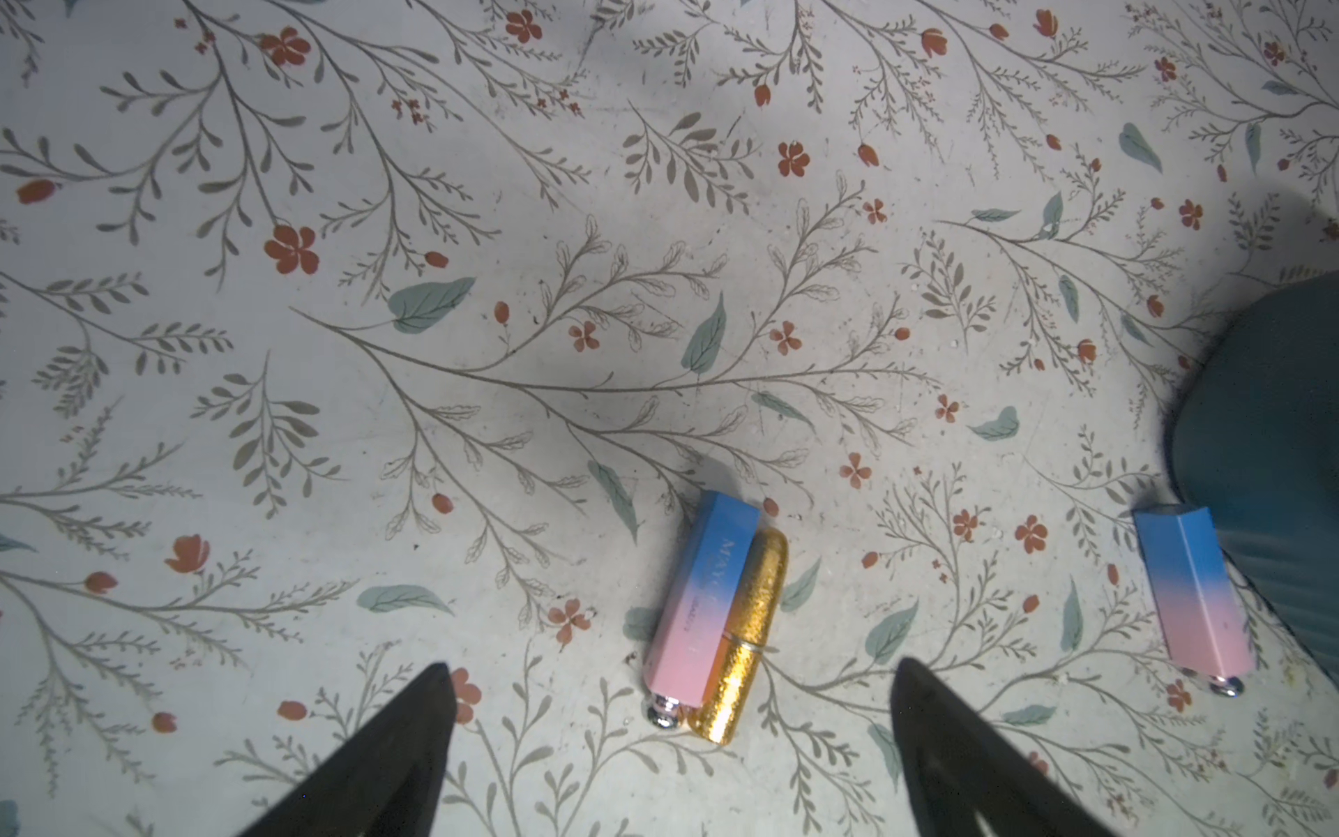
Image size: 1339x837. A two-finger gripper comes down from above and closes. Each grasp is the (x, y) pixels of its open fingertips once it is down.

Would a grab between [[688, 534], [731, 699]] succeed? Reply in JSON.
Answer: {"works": false, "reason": "too_narrow"}

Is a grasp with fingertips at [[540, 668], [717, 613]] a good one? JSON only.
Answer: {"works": false, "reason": "finger_hits_object"}

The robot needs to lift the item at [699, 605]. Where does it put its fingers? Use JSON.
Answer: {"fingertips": [[637, 587], [778, 642]]}

